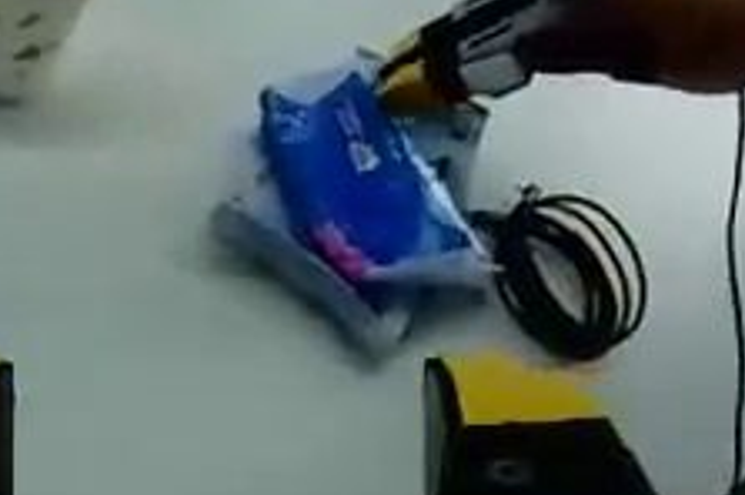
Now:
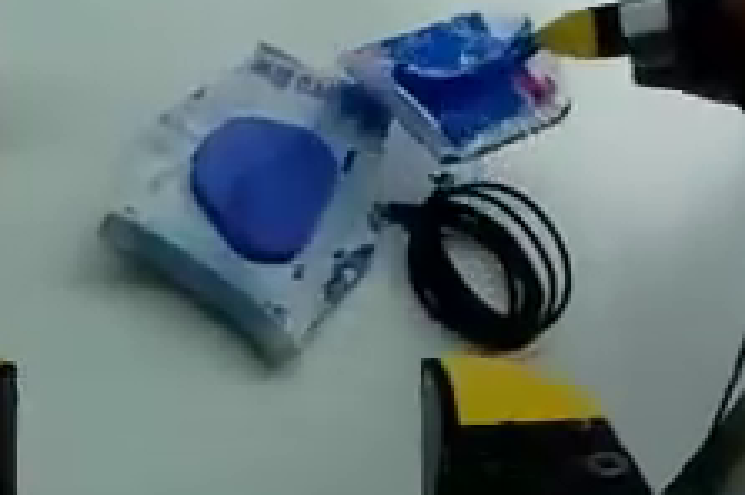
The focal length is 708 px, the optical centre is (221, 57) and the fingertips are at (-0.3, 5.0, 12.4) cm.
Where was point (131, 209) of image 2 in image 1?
[241, 200]
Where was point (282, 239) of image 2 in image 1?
[380, 238]
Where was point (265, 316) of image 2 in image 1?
[365, 313]
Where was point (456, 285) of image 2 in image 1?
[541, 294]
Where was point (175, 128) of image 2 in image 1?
[282, 124]
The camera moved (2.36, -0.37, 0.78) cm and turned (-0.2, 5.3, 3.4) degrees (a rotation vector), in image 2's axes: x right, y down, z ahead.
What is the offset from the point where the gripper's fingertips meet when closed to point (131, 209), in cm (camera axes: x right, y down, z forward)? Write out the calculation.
Match in image 1: (241, 200)
Lens distortion: small
Corrected for the turn = (241, 200) rotated by (0.2, -5.3, -3.4) degrees = (184, 198)
Shift in x = 184 - 131 = 53 px
Pixels from centre = 184 - 221 = -37 px
Depth = (focal length × move right - pixels from centre × move ahead) / shift = (708 × 2.36 - (-37) × 0.78) / 53 = (1670.88 - (-28.86)) / 53 = 1699.74 / 53 = 32.1 cm
Right of the camera ≈ -4.2 cm
Down from the camera ≈ 7.0 cm
From the fingertips = (right, down, depth) - fingertips = (-4.2, 7.0, 32.1) - (-0.3, 5.0, 12.4) = (-3.9, 2.0, 19.7) cm
Between the fingers? no
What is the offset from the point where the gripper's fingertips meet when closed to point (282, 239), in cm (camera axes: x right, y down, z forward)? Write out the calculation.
Match in image 1: (380, 238)
Lens distortion: too large to triangulate
Depth ≈ 33.9 cm
Right of the camera ≈ 3.0 cm
Down from the camera ≈ 8.9 cm
From the fingertips = (right, down, depth) - fingertips = (3.0, 8.9, 33.9) - (-0.3, 5.0, 12.4) = (3.3, 3.9, 21.5) cm
Between the fingers? no
